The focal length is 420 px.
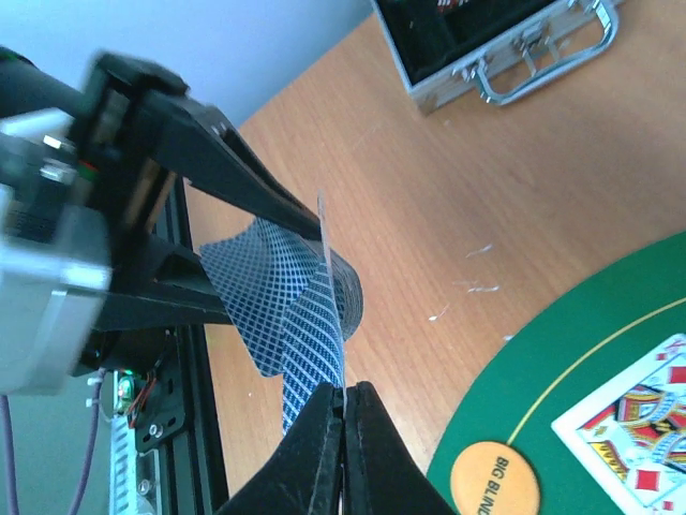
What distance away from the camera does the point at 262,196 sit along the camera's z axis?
164 millimetres

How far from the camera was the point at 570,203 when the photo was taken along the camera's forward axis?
284 millimetres

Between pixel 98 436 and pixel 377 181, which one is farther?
pixel 98 436

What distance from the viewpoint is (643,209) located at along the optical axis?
0.847 feet

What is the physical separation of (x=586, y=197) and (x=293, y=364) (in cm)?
23.8

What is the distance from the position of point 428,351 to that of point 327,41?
456mm

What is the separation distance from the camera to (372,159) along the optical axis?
398 millimetres

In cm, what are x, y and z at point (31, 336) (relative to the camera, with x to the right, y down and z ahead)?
(-7.4, 1.9, 9.8)

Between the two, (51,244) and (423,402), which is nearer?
(51,244)

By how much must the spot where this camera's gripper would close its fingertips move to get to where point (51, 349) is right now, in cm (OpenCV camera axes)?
(-7.3, -0.9, 0.7)

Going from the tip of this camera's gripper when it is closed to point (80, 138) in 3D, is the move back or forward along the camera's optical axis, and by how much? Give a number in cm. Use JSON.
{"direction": "forward", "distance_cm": 4.3}

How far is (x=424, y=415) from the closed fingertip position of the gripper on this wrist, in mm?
206

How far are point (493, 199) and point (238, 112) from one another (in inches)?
16.86

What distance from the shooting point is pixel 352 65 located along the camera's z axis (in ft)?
1.55

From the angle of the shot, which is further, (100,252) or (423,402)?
(423,402)

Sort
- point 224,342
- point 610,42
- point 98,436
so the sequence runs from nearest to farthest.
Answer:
point 610,42
point 224,342
point 98,436

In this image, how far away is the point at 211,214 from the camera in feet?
1.65

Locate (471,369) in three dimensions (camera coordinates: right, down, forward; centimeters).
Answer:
(8.5, 7.5, 27.5)

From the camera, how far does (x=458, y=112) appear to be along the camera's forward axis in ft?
1.20

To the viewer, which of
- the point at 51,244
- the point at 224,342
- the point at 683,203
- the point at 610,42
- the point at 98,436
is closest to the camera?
the point at 51,244

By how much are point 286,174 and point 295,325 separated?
1.052ft

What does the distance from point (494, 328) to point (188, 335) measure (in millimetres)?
300

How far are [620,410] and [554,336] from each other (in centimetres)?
5.1

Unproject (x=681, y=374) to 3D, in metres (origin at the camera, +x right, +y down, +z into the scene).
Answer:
(0.174, 0.061, 0.213)

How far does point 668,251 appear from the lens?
241 mm

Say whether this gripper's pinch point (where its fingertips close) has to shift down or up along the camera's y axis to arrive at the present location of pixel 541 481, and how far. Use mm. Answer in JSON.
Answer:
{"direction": "down", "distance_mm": 92}

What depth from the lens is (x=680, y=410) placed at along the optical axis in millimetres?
208
